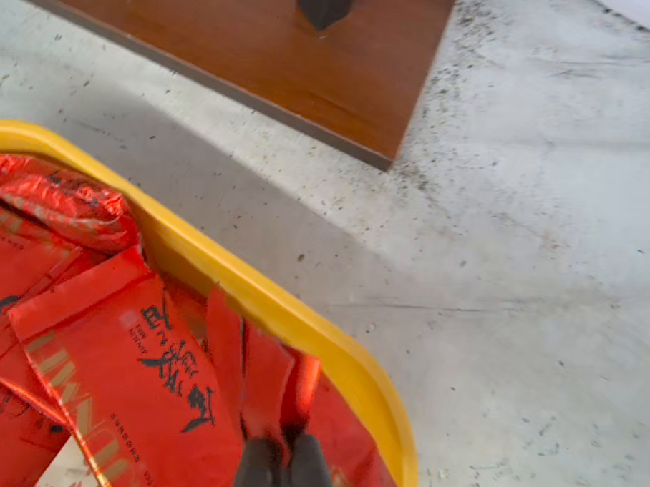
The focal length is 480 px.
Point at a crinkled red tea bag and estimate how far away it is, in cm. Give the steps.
Location: (81, 209)
Endpoints: (39, 220), (63, 169)
Apparent size = sqrt((63 - 39)**2 + (220 - 169)**2) = 56 px
Real size ~ 2.2 cm
Distance = focal length * real size / apparent size = 480 * 2.2 / 56 = 18.9 cm
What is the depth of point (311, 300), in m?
0.26
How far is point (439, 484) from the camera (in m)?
0.23
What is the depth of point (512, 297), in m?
0.27
